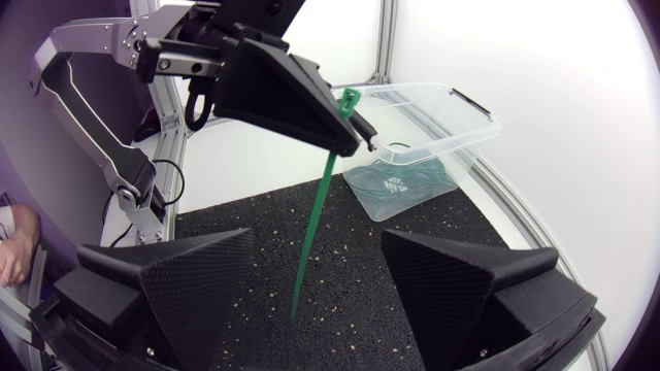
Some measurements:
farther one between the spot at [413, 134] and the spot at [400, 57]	spot at [400, 57]
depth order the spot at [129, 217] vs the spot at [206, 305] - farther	spot at [129, 217]
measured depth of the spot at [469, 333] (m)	0.040
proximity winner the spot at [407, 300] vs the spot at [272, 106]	spot at [407, 300]
